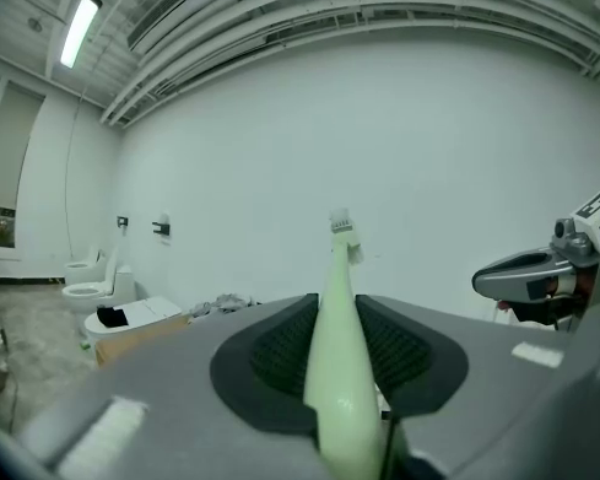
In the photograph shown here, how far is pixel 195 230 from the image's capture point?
132.0cm

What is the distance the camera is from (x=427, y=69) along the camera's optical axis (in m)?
0.659

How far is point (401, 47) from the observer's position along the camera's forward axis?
70.0cm

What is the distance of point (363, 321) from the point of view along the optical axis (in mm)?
105

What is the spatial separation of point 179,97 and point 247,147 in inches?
54.81

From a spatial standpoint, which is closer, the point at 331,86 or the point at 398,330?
the point at 398,330

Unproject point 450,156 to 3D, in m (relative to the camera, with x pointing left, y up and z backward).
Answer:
(-0.745, 0.401, -0.672)

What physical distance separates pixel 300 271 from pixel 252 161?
740 millimetres

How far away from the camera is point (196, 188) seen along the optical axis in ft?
4.334

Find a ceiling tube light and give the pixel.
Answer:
(80, 30)

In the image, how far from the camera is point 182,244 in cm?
138.7

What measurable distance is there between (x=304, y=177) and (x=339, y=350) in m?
0.970

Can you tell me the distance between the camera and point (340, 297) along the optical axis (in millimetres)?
115

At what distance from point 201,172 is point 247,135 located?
46.2 cm

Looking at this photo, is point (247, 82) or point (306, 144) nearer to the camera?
point (306, 144)

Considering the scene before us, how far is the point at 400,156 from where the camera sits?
2.540 ft

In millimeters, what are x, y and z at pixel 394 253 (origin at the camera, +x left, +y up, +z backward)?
(-441, -74, -808)
